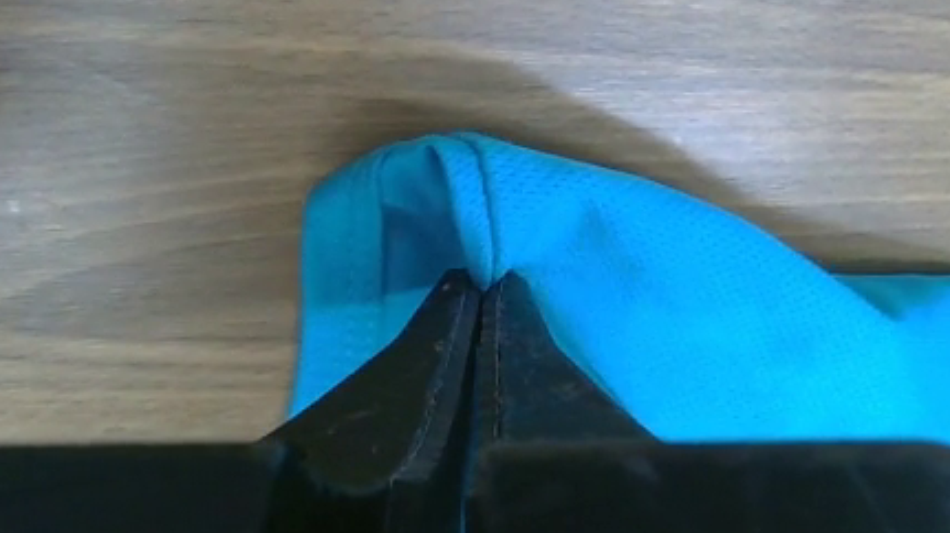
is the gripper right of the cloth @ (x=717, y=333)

No.

